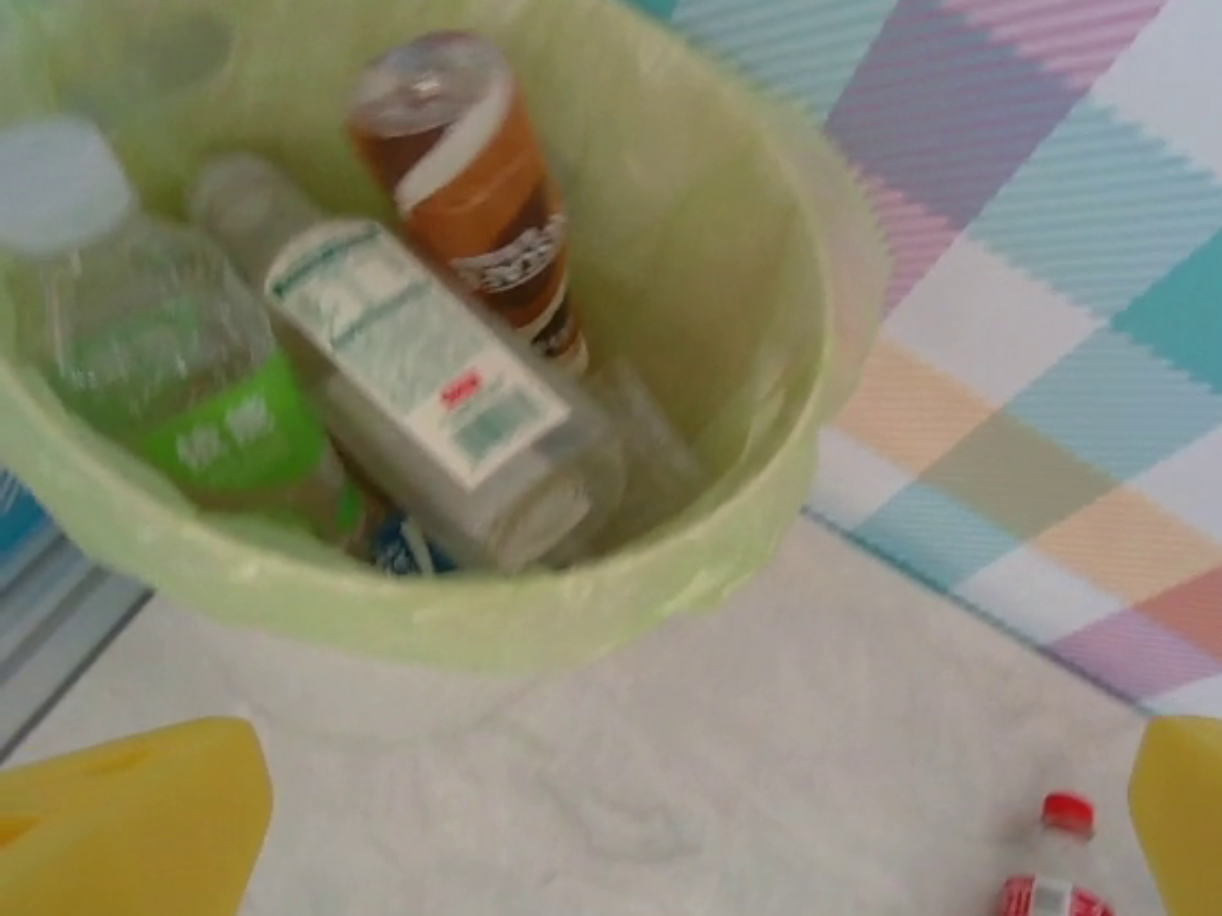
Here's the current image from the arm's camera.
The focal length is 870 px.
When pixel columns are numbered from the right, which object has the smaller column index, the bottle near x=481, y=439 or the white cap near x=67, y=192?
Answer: The bottle.
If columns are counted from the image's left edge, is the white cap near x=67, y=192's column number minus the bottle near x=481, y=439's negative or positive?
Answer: Negative.
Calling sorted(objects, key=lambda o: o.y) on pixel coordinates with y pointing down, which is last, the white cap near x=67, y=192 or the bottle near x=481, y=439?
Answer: The bottle.
